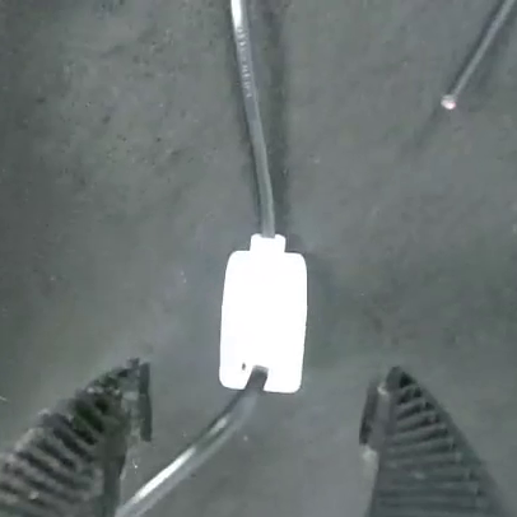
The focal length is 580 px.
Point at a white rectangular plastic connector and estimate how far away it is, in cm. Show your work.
Position in the image: (265, 276)
Edge pixels: (261, 366), (268, 239)
Size in pixels = √((268 − 261)² + (366 − 239)²) = 127 px
Actual size ≈ 4.6 cm
Distance = focal length × actual size ÷ size in pixels = 580 × 4.6 ÷ 127 = 21.0 cm
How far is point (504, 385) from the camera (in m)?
0.234
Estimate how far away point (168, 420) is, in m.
0.245
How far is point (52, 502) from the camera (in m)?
0.089
